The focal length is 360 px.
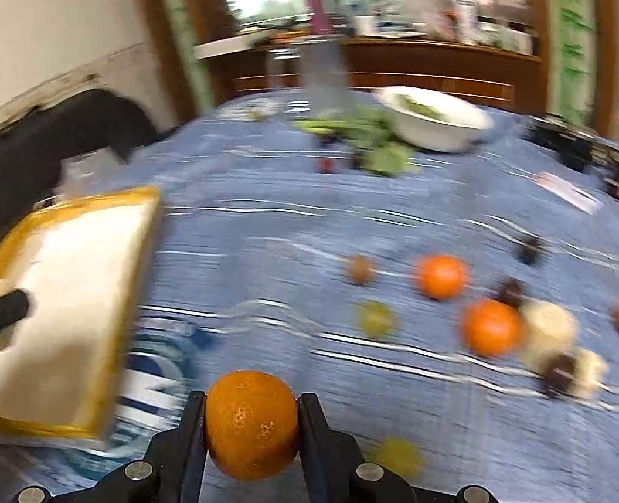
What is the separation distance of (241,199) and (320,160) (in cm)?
10.9

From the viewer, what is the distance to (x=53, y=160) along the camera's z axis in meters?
0.952

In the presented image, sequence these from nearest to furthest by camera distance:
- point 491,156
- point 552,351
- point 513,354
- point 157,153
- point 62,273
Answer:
point 552,351 < point 513,354 < point 62,273 < point 491,156 < point 157,153

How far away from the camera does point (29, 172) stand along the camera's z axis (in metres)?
0.878

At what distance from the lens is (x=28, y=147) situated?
2.909 feet

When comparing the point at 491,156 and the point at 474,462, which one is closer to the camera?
the point at 474,462

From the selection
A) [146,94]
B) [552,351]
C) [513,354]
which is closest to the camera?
[552,351]

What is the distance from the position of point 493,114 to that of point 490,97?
1.769 feet

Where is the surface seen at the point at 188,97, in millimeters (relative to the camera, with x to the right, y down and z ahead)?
(-535, -753, 1531)

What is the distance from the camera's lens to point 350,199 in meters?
0.361

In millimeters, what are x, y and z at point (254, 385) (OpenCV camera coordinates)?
(-16, 40, 101)

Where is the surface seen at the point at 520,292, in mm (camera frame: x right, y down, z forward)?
(149, 22, 220)

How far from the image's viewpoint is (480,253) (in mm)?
283

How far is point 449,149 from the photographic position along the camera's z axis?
429 millimetres

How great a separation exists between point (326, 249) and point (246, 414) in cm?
19.7

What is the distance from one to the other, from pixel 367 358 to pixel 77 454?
19.9cm

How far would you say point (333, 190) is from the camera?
37.8cm

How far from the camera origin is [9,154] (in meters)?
0.831

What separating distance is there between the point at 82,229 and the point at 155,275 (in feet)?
0.530

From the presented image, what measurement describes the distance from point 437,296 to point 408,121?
0.263m

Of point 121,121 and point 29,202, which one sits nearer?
point 29,202

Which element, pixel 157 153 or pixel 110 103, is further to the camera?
pixel 110 103

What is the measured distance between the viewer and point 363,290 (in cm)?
26.3
